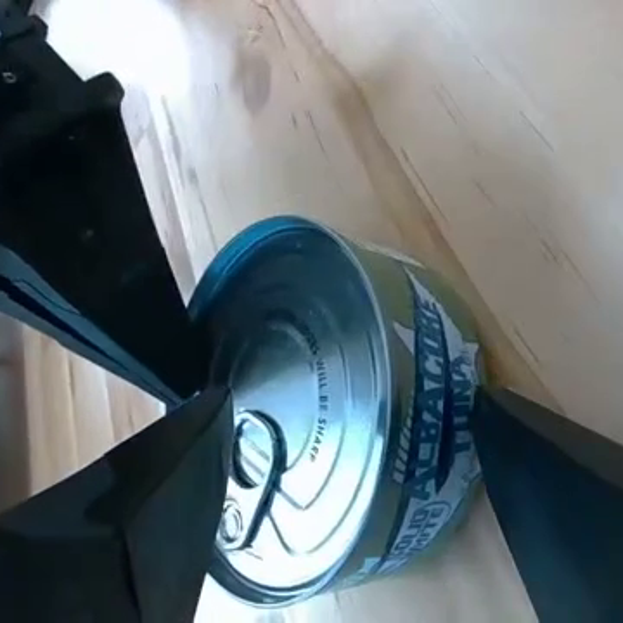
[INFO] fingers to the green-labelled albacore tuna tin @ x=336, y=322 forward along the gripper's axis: 9 mm
